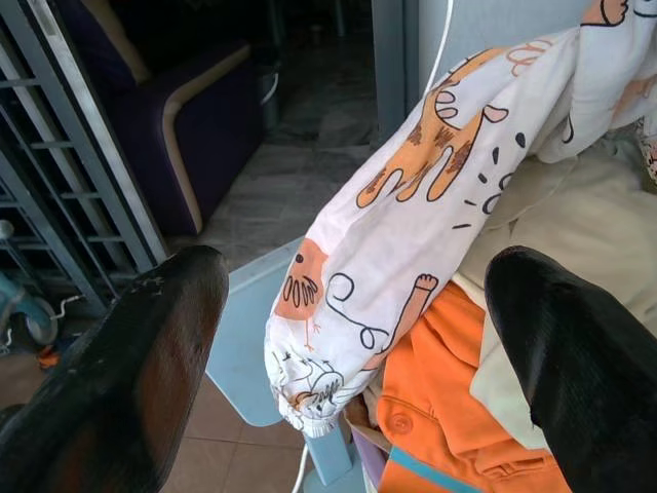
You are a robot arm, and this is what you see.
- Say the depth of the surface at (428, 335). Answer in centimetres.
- It's roughly 23.0 centimetres from the lens.
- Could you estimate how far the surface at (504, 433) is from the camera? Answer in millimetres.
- Roughly 197 millimetres.
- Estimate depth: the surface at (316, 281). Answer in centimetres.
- Close to 30.1 centimetres.
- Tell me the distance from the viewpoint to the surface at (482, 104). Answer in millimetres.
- About 238 millimetres from the camera.
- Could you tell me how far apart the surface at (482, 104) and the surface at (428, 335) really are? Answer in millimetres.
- 135 millimetres or so.
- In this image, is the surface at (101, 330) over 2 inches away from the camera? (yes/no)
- yes
